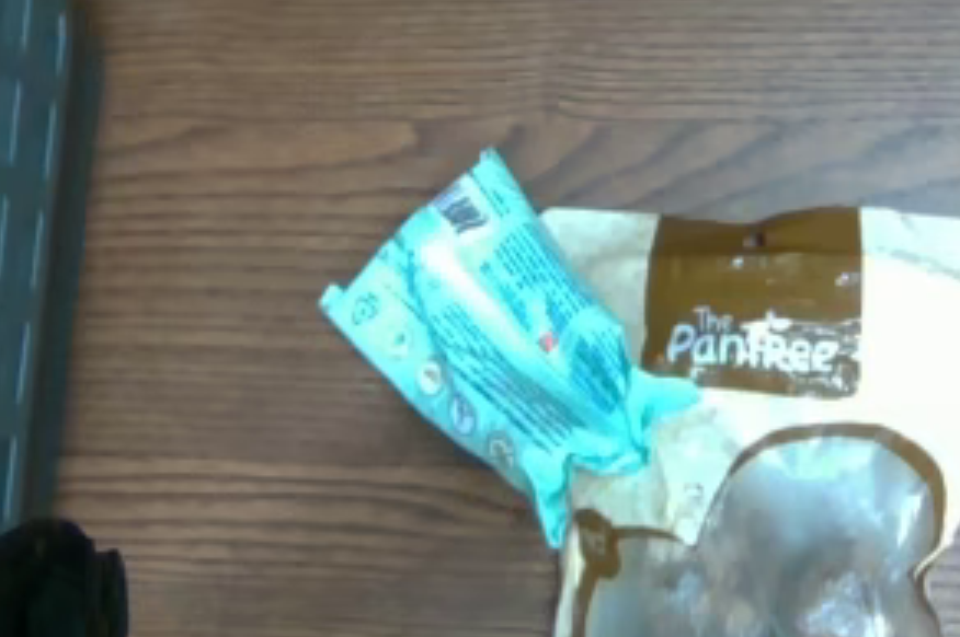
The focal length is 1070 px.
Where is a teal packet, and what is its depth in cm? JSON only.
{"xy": [468, 316], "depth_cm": 33.4}
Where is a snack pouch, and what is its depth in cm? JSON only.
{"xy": [747, 628], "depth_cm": 31.6}
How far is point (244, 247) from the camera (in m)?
0.386
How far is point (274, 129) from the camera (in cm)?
39.4
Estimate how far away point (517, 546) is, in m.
0.358
